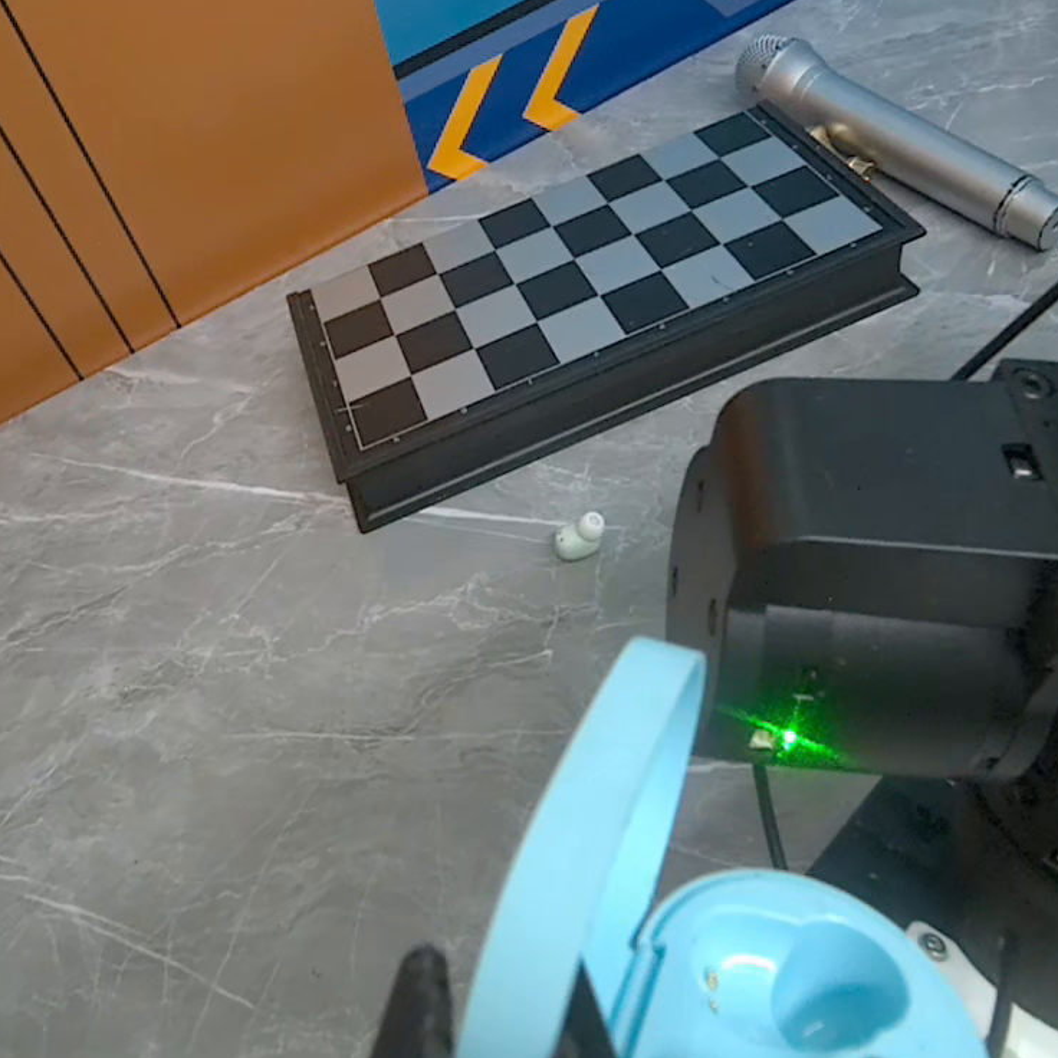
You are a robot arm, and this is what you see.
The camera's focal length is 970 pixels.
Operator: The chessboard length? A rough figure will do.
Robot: Approx. 315 mm.
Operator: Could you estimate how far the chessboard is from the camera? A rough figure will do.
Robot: Approx. 509 mm.
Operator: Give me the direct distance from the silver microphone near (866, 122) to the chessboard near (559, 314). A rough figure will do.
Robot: Approx. 227 mm.
